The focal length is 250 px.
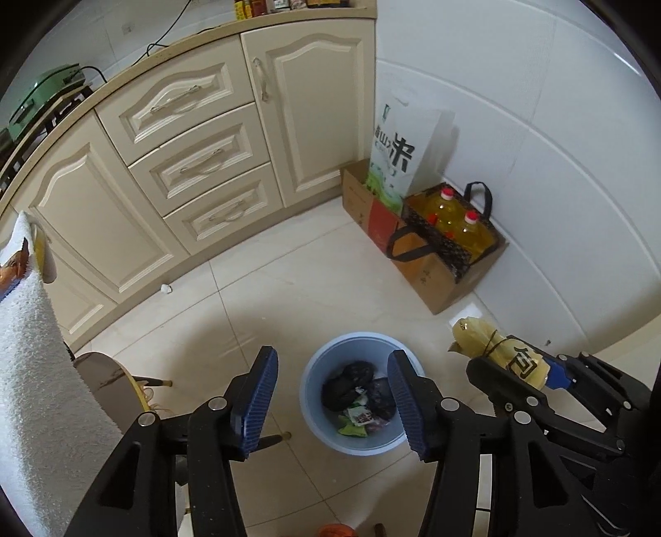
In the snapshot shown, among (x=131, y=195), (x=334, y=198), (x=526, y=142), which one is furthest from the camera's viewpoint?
(x=334, y=198)

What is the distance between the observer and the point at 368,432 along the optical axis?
1.799 feet

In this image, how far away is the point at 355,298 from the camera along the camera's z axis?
82.0 cm

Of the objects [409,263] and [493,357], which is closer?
[493,357]

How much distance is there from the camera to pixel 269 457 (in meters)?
0.591

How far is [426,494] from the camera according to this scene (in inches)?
20.00

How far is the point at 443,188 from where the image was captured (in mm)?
645

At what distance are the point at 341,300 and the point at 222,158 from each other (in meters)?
0.572

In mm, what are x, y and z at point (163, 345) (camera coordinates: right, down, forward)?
(-599, 201, 770)

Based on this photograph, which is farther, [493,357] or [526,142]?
[526,142]

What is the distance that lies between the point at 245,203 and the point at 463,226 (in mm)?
685

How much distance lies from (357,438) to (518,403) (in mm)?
519

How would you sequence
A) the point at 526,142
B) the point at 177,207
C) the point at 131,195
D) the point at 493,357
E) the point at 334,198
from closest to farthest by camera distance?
the point at 493,357, the point at 526,142, the point at 131,195, the point at 177,207, the point at 334,198

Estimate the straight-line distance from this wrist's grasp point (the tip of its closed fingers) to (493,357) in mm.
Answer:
111

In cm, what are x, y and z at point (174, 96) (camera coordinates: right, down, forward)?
(-37.6, -46.7, 40.2)

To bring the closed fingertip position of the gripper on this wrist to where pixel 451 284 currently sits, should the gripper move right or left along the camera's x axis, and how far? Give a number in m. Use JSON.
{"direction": "right", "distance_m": 0.312}

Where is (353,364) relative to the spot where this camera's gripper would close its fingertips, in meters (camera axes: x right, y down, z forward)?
(0.059, 0.155, 0.492)

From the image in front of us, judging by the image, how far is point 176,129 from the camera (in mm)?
477

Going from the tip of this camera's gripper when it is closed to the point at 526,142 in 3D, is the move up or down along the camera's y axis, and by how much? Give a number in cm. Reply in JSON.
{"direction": "up", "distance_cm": 34.1}

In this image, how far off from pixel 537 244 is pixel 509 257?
4.44 inches

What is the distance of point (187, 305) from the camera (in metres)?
0.843

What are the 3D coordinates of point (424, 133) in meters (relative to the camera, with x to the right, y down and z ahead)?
(0.218, -0.360, 0.485)

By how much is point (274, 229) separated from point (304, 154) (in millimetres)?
332

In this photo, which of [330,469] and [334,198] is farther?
[334,198]

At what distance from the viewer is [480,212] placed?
590 millimetres

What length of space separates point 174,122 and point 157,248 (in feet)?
1.437

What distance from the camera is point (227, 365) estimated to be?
0.731 metres
